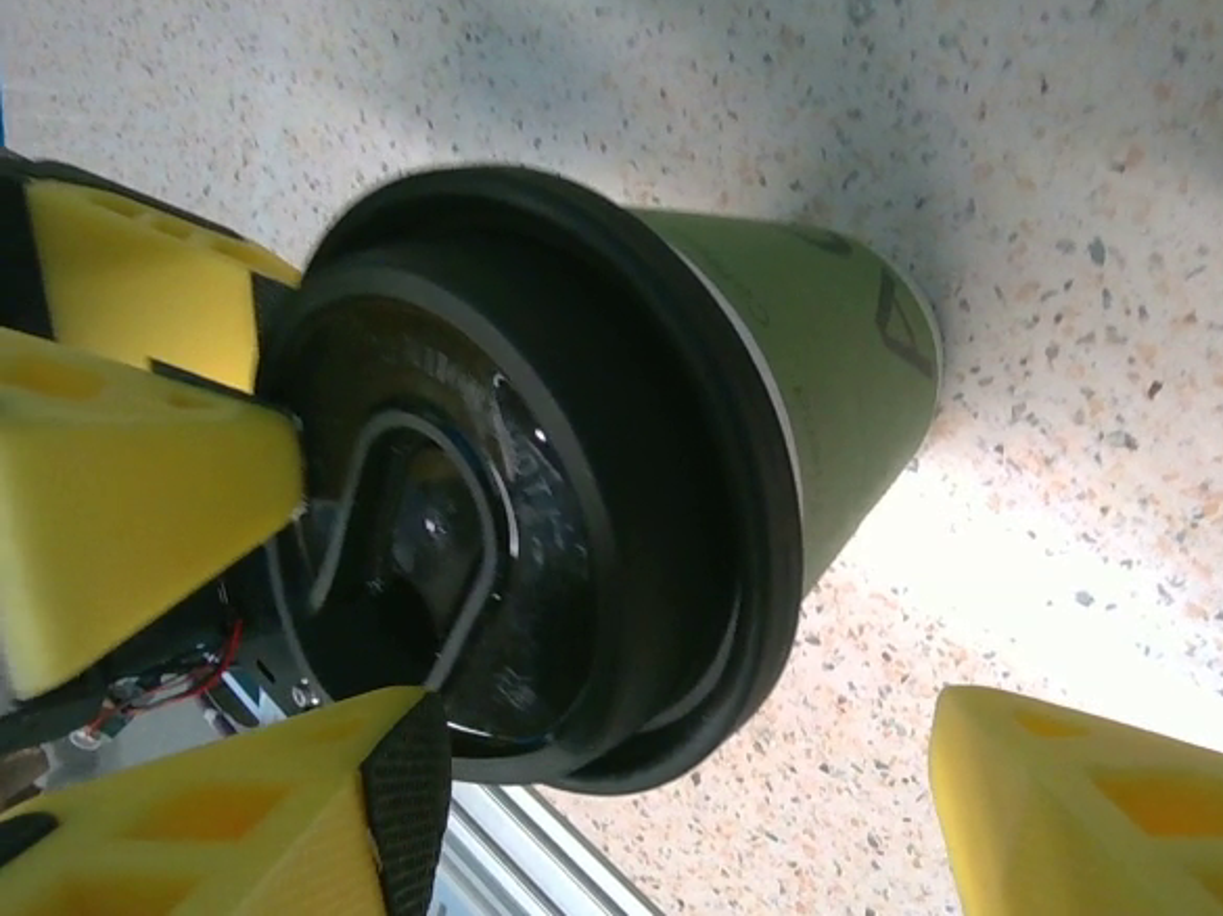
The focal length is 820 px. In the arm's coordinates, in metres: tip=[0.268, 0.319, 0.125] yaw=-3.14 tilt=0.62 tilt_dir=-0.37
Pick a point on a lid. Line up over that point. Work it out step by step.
Lid: pixel (525, 479)
Where the gripper would land: (719, 694)
Gap right in the image ≈ -0.018 m
Gap up in the image ≈ 0.027 m
Image right, in the arm's axes = (cos(yaw), sin(yaw)) = (cos(-3.14), sin(-3.14)) = (-1.000, -0.002)
Image up, in the arm's axes = (-sin(yaw), cos(yaw)) = (0.002, -1.000)
Move = gap right · image right + gap up · image up = -0.018 · (-1.000, -0.002) + 0.027 · (0.002, -1.000) = (0.018, -0.027) m
New position = tip + move = (0.268, 0.319) + (0.018, -0.027) = (0.286, 0.292) m
Distance to move = √(0.018² + (-0.027)²) = 0.032 m
Lined up to begin with (within 0.02 m)? 0.032 ≥ 0.02, so no
